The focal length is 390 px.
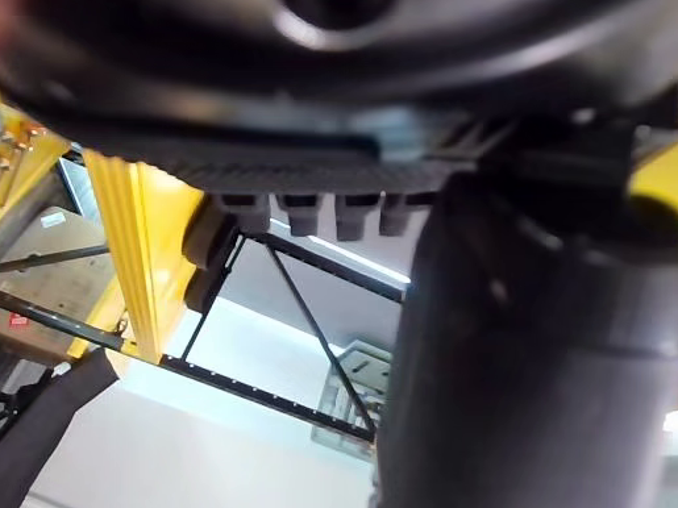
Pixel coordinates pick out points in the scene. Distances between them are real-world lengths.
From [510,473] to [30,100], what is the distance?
0.076 meters

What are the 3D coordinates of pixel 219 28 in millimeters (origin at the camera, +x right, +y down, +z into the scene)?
(-13, -25, 45)

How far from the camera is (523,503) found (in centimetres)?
4.9

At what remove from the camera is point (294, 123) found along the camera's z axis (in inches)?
2.04

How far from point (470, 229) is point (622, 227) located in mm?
16

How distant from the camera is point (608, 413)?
4.4cm

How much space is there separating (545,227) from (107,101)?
0.055 meters

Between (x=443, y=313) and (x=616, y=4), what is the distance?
0.038m

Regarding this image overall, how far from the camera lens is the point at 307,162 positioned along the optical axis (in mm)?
64

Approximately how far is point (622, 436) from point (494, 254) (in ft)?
0.083

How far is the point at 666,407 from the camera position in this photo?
0.045 meters

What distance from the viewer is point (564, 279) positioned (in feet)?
0.145

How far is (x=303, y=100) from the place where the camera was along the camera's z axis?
1.95 inches

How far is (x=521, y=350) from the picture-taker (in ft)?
0.150

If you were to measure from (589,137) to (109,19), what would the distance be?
58 mm

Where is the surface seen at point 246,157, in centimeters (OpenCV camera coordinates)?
(-1.4, -1.5, 6.1)

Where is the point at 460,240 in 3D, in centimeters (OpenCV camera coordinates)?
(1.6, -0.2, 5.1)

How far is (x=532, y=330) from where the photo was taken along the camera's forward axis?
0.148ft
